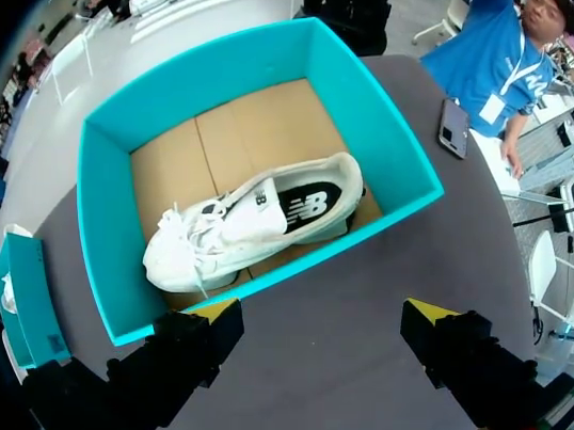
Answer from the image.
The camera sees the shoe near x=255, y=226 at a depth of 20.5 cm.
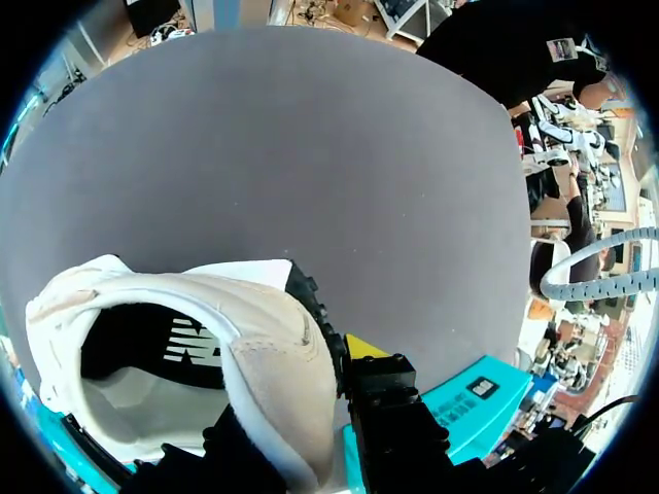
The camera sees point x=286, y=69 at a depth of 20.6 cm.
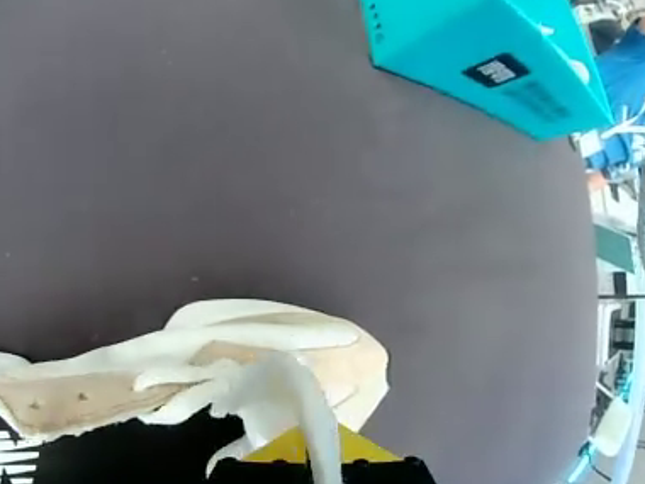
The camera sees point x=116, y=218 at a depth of 17.7 cm.
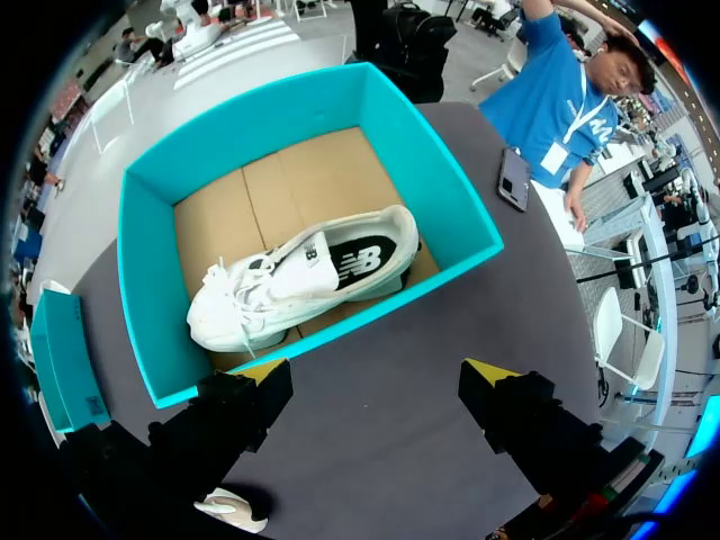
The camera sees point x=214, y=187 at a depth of 29.6 cm.
